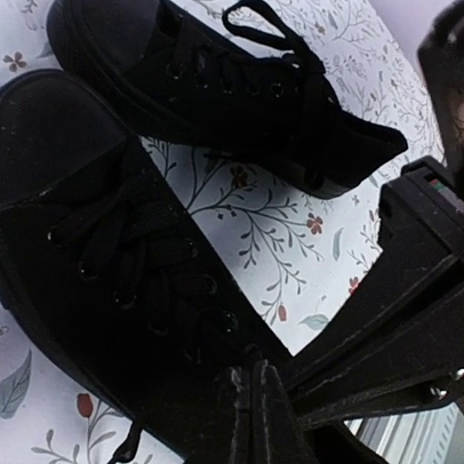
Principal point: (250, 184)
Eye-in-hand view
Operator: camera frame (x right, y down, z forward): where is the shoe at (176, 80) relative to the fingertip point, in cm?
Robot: (-3.7, -10.4, 9.6)
